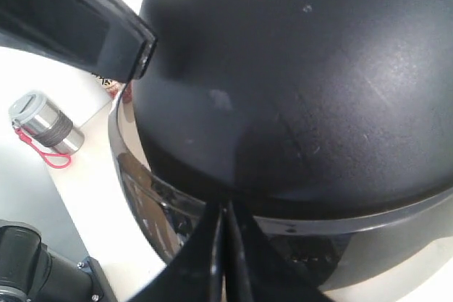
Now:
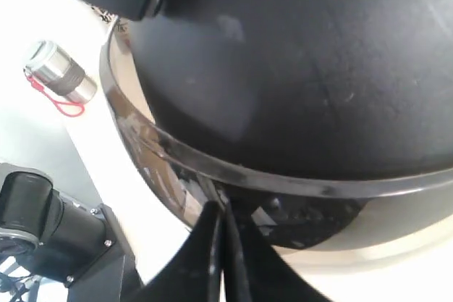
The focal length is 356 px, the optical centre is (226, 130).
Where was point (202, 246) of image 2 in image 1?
on the gripper
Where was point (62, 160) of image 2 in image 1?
[46, 212]
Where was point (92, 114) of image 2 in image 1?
[80, 166]
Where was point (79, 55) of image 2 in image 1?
[68, 107]
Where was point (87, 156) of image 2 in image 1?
[74, 207]
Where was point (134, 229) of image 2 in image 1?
[122, 283]
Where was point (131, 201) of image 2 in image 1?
[119, 253]
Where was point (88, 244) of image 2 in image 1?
[75, 299]
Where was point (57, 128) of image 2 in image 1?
[43, 180]
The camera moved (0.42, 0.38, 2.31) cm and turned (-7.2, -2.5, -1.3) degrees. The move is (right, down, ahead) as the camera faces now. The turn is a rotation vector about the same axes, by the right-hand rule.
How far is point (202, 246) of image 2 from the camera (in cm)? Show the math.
Same point in image 1: it moves with the camera, so can't triangulate
Depth by eye ≈ 8.7 cm
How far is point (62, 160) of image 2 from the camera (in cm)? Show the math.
Same point in image 1: (46, 212)
Lens distortion: small
Without the rotation = (46, 212) rotated by (7.2, 2.5, 1.3) degrees = (67, 161)
Shift in x = 67 - 62 = 5 px, too small to triangulate
Depth by eye ≈ 88.8 cm
